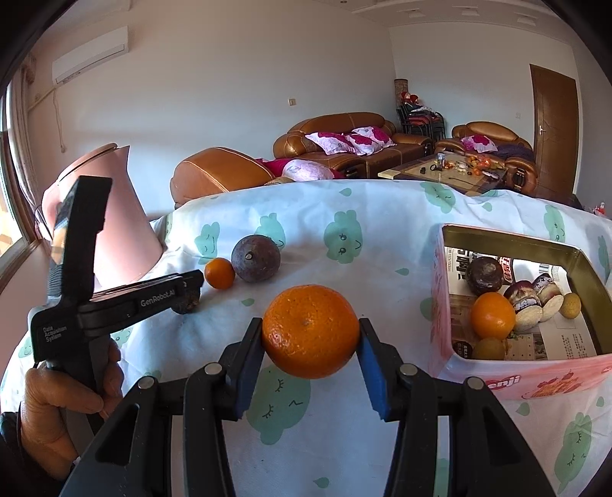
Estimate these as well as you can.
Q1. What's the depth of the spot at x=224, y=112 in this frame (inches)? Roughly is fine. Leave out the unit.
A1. 75

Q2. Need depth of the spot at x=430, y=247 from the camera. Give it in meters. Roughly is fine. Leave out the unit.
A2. 0.23

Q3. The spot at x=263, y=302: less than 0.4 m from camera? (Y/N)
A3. Y

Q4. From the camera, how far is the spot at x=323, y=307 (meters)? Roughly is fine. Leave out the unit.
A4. 0.10

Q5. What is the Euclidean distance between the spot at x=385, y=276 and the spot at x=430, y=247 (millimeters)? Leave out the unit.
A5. 62

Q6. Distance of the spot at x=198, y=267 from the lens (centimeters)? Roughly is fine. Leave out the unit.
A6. 30

